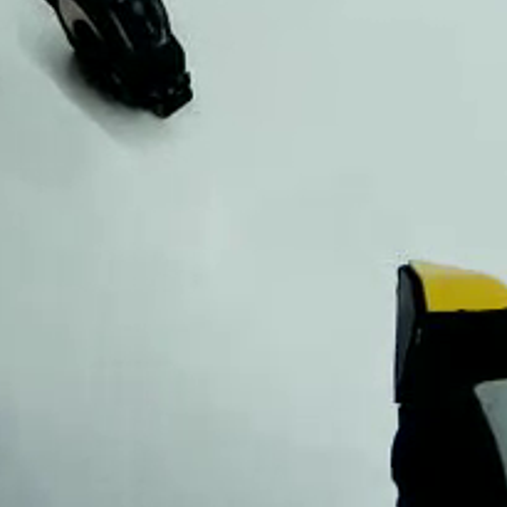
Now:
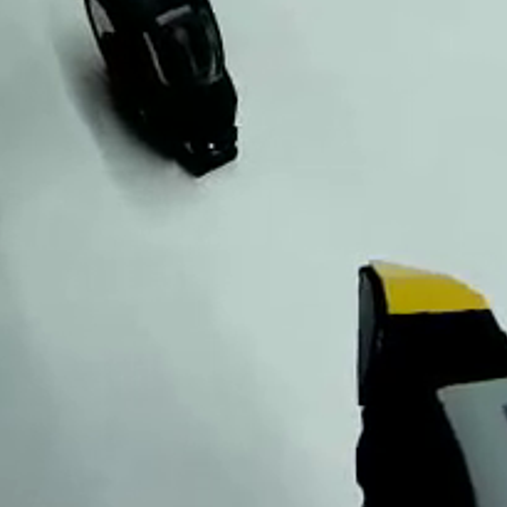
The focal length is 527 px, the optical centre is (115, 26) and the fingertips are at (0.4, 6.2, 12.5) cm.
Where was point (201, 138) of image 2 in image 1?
[163, 86]
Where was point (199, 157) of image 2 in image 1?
[164, 100]
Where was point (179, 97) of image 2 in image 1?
[141, 58]
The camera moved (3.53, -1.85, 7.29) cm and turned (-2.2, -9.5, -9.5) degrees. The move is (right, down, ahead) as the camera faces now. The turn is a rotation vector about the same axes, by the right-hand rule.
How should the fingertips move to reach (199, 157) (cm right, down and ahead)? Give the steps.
In image 1: (164, 100)
Lens distortion: small
With the camera's turn undone = (164, 100) rotated by (2.2, 9.5, 9.5) degrees = (242, 96)
Parallax in y = 96 - 157 = -61 px
Pixels from centre = 96 - 26 = 70 px
Depth = (focal length * move down - pixels from centre * move ahead) / parallax = (527 * (-1.85) - 70 * 7.29) / (-61) = (-974.95 - 510.3) / (-61) = -1485.25 / (-61) = 24.3 cm
Right of the camera ~ 4.0 cm
Down from the camera ~ 6.2 cm
From the fingertips = (right, down, depth) - fingertips = (4.0, 6.2, 24.3) - (0.4, 6.2, 12.5) = (3.6, 0.0, 11.8) cm
If I closed now, would that point be between the fingertips? no
